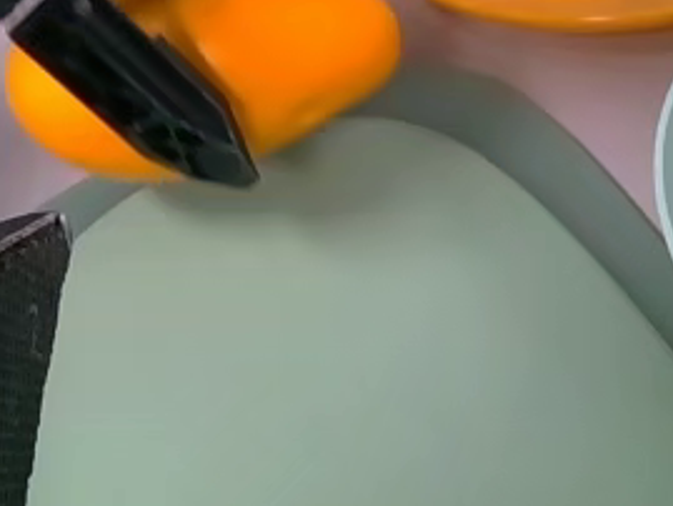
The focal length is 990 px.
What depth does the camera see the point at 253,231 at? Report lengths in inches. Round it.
That's 11 inches.
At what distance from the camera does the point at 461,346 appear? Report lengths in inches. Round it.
Looks like 10 inches.
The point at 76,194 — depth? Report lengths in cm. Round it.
Approximately 31 centimeters.
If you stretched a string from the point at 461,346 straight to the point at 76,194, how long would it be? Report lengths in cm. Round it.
Estimated: 13 centimeters.
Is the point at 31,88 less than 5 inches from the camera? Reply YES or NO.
NO
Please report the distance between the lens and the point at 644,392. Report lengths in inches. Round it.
9 inches.
